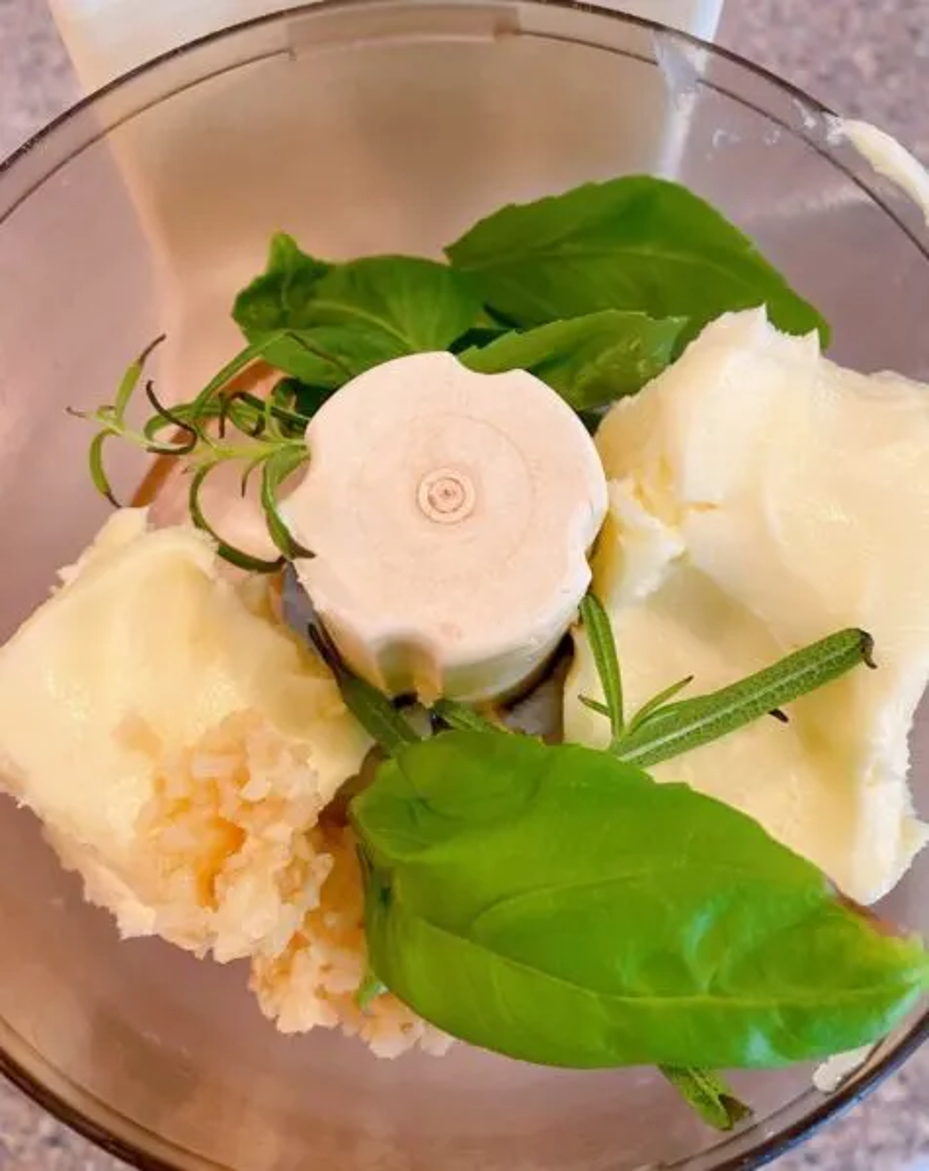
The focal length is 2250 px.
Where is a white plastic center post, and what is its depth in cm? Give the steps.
Position in the image: (447, 525)
Edges: (444, 354), (447, 693)
Apparent size = √((447 - 444)² + (693 - 354)²) = 339 px
Real size ≈ 3.6 cm
Distance from the camera = focal length · real size / apparent size = 2250 · 3.6 / 339 = 23.9 cm
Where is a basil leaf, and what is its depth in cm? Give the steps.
Position in the image: (623, 258)
Edges: (455, 242), (814, 309)
Apparent size = √((814 - 455)² + (309 - 242)²) = 365 px
Real size ≈ 4.5 cm
Distance from the camera = focal length · real size / apparent size = 2250 · 4.5 / 365 = 27.7 cm
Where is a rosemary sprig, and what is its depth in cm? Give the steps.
Position in the image: (715, 705)
Edges: (586, 705), (871, 666)
Apparent size = √((871 - 586)² + (705 - 666)²) = 288 px
Real size ≈ 3.0 cm
Distance from the camera = focal length · real size / apparent size = 2250 · 3.0 / 288 = 23.4 cm
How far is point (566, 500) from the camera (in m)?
0.239
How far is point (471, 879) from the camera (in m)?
0.219
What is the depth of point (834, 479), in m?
0.245
